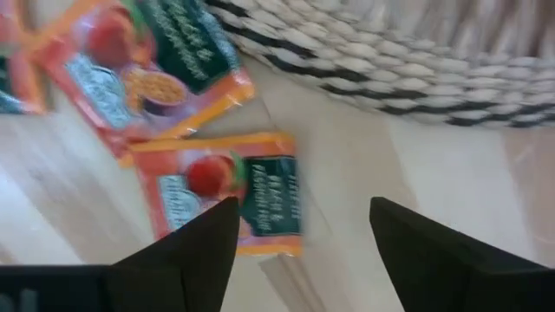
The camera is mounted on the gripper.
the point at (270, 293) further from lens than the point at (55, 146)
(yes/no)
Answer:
Yes
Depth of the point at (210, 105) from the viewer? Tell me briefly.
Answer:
Looks like 0.123 metres.
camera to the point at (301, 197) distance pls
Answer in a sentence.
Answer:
The depth is 0.137 metres.
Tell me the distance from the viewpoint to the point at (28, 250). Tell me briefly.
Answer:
Roughly 0.156 metres.
